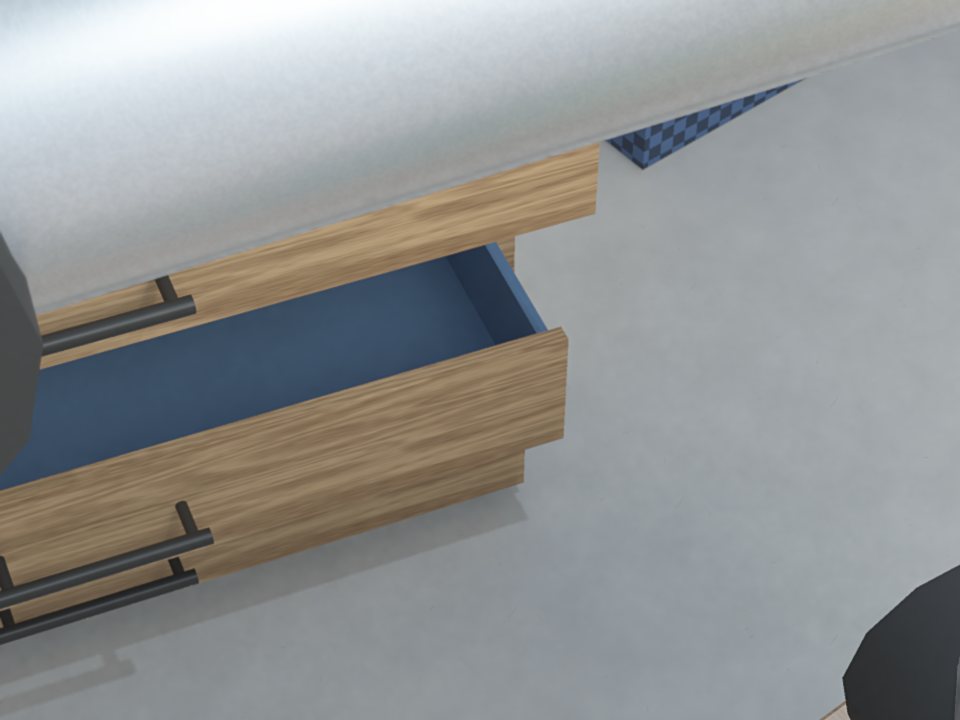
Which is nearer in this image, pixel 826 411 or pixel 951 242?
pixel 826 411

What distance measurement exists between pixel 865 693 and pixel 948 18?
340mm

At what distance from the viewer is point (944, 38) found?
2.03 m

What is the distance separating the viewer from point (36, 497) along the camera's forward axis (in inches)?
54.19

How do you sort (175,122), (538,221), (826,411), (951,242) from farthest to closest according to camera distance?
1. (951,242)
2. (826,411)
3. (538,221)
4. (175,122)

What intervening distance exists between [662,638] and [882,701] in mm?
906

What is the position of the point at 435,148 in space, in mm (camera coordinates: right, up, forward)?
(-7, 35, 379)

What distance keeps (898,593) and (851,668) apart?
0.93m

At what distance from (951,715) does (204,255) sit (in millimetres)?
347

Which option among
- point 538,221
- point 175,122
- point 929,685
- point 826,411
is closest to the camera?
point 175,122

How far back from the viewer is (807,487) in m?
1.68

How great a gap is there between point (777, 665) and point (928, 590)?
2.970ft

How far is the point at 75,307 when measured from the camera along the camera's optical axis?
124.2 cm

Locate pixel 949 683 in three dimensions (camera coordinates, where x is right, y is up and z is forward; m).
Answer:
(0.135, -0.093, 0.663)

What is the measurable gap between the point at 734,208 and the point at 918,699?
4.040 ft

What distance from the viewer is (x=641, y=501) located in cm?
166.8

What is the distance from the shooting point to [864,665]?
69.2 centimetres

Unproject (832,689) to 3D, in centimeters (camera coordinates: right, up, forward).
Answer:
(23.7, -22.2, 155.8)

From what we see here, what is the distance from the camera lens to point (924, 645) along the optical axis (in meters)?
0.67

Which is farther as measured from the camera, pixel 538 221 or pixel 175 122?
pixel 538 221

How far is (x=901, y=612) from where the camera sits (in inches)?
26.88

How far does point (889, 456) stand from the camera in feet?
5.57

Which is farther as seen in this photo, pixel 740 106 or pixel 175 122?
pixel 740 106
